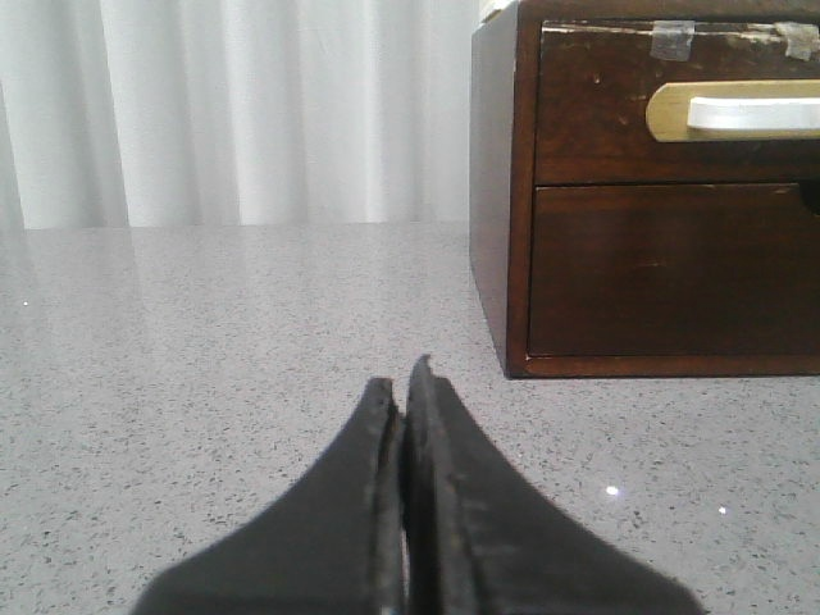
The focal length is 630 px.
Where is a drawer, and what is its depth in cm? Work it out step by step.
Position in the image: (647, 269)
Edge pixels: (673, 185), (674, 355)
Size in the image = sqrt((674 - 673)^2 + (355 - 185)^2) = 170 px
Physical size ≈ 9.8 cm
Distance from the camera = focal length * physical size / size in the image = 630 * 9.8 / 170 = 36.3 cm
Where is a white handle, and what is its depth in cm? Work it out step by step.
Position in the image: (710, 114)
Edge pixels: (753, 99), (753, 132)
Size in the image = 132 - 99 = 33 px
Physical size ≈ 1.5 cm
Distance from the camera = focal length * physical size / size in the image = 630 * 1.5 / 33 = 28.6 cm
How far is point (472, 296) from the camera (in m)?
0.512
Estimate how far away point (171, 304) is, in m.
0.516
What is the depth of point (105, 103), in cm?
74.3
